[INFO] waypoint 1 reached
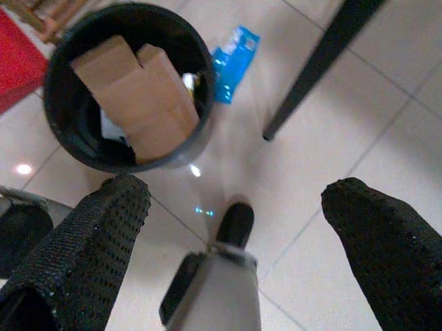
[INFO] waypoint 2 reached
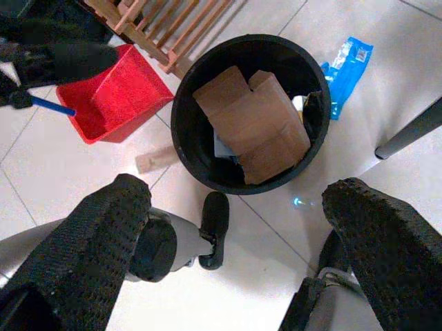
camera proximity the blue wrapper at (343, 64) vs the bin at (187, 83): the bin
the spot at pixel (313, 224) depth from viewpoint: 59.7 cm
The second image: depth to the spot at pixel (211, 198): 67.4 cm
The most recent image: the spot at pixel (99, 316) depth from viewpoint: 7.0 cm
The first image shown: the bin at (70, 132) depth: 45.3 cm
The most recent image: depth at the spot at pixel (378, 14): 60.0 cm
